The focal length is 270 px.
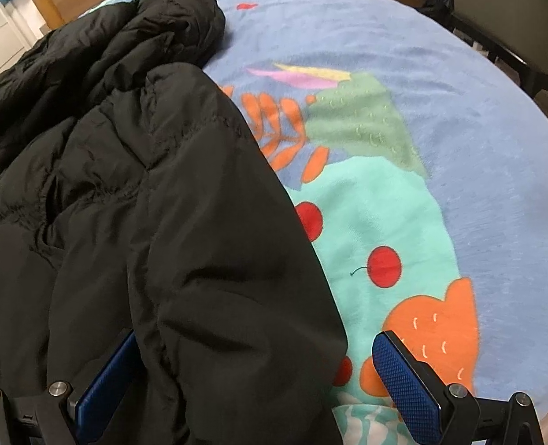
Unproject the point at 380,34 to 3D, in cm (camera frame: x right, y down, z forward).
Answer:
(13.1, -23.2, 25.5)

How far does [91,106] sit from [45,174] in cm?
11.3

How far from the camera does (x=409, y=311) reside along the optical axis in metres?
0.122

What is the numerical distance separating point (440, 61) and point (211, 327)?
0.330m

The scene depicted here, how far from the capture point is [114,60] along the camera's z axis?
20.6 centimetres

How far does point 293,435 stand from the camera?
0.066 meters

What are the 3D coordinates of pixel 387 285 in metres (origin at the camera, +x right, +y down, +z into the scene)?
(0.060, 0.031, 0.130)

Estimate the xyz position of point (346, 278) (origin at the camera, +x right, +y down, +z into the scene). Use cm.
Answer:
(3.9, 2.9, 13.9)

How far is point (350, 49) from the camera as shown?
233 mm

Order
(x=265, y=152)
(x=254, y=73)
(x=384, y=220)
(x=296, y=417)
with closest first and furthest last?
1. (x=296, y=417)
2. (x=384, y=220)
3. (x=265, y=152)
4. (x=254, y=73)

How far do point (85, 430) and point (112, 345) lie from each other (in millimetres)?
40

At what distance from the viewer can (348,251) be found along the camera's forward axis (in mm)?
143

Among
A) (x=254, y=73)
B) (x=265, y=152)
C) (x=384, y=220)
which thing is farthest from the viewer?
(x=254, y=73)

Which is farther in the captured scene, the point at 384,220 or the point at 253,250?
the point at 384,220

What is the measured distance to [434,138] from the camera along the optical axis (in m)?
0.167

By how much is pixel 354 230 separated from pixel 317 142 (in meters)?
0.071

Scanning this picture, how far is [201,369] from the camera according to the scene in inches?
3.16

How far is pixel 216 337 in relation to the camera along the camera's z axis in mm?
82

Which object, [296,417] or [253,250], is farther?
[253,250]

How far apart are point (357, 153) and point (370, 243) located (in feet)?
0.208

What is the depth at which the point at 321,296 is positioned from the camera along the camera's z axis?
0.349 feet

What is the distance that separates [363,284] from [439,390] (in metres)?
0.078

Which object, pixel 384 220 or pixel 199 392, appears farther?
pixel 384 220
